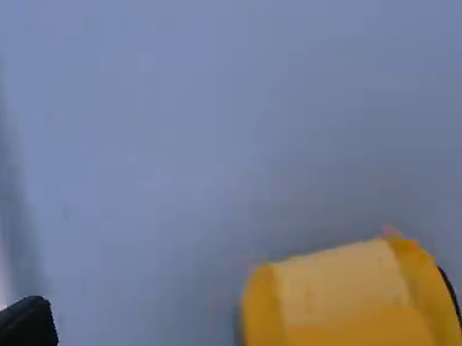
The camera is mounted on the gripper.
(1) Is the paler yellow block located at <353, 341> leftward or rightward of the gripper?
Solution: I'd say right.
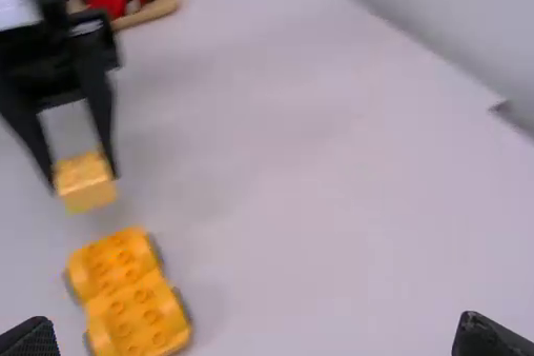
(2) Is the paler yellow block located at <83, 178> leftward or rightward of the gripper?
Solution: I'd say left.
